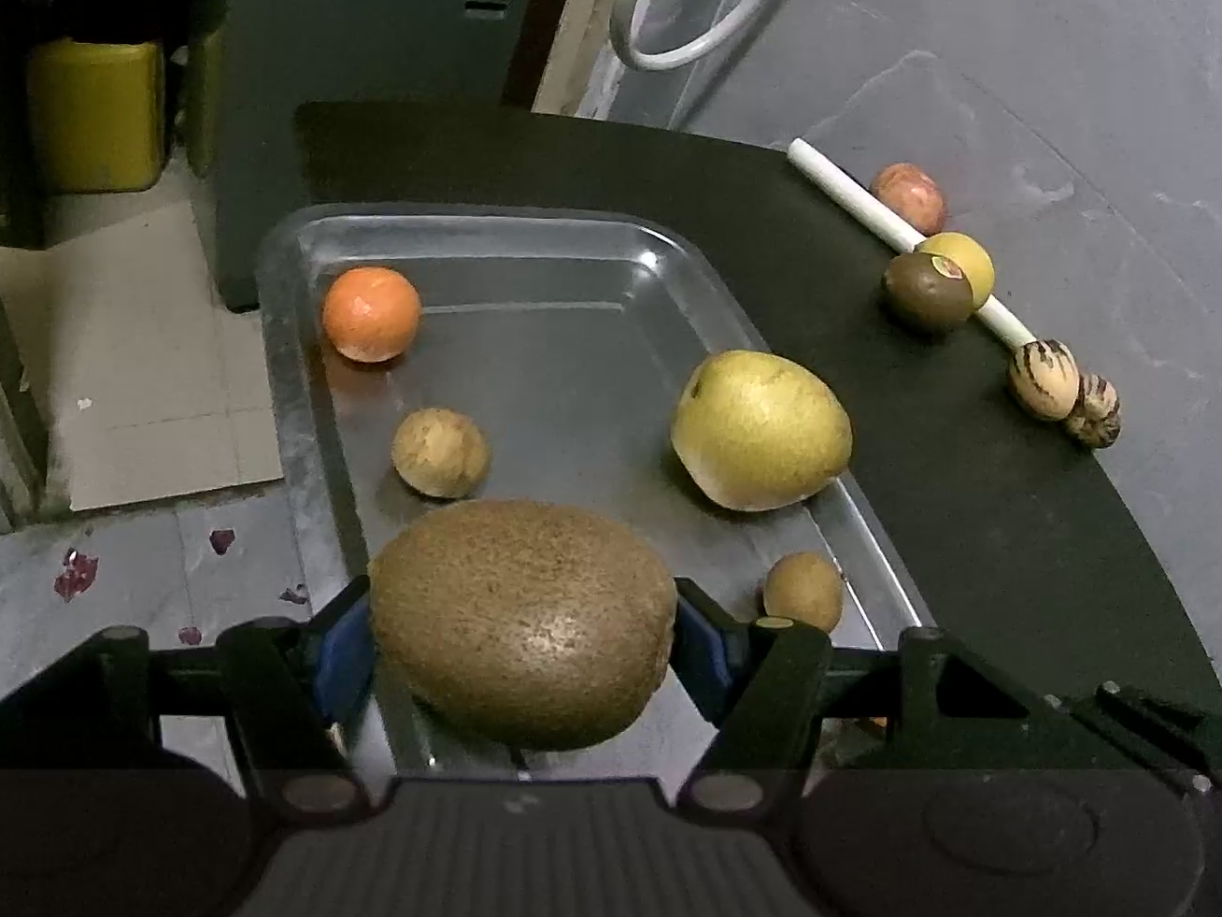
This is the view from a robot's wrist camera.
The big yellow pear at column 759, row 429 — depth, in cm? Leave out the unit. 20.7
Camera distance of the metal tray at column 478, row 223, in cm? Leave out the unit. 29.1
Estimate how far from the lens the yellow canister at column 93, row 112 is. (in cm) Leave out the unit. 114.6
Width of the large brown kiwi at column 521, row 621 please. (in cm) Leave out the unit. 6.0
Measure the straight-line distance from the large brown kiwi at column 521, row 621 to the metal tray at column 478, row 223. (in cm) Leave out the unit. 20.9
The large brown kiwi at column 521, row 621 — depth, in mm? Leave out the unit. 122
